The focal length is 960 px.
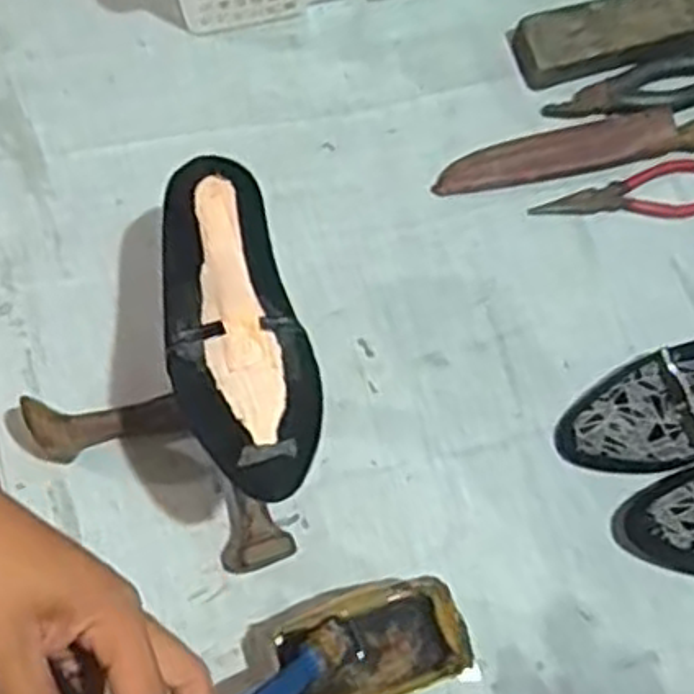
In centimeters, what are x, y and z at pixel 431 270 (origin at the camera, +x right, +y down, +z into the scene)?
(6.5, -5.9, 75.9)

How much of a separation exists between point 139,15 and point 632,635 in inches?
24.63

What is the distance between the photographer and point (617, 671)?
66.2 centimetres

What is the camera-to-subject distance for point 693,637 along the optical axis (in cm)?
66.8

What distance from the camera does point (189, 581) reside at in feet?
2.180

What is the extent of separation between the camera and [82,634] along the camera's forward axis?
1.188ft

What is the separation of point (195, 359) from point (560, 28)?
45.5 centimetres

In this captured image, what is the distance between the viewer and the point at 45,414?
24.90 inches

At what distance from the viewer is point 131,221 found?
2.472 ft

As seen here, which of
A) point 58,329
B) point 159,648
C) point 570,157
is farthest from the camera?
point 570,157

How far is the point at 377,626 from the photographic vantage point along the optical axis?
0.659 m

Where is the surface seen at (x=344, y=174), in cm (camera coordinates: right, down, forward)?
(-0.3, -13.8, 78.6)

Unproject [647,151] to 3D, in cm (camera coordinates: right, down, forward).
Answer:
(23.9, -15.4, 79.0)

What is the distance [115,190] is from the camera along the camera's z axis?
0.763m

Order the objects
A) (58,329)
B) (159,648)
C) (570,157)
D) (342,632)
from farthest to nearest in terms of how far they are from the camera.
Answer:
(570,157), (58,329), (342,632), (159,648)

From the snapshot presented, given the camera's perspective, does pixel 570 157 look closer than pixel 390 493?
No

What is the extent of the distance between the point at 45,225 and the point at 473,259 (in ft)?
1.106

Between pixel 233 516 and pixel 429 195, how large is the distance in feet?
0.984

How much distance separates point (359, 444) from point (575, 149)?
299 millimetres

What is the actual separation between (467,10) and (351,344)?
0.319 meters

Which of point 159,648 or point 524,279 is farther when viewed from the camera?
point 524,279

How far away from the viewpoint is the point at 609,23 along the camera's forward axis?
79.8 centimetres
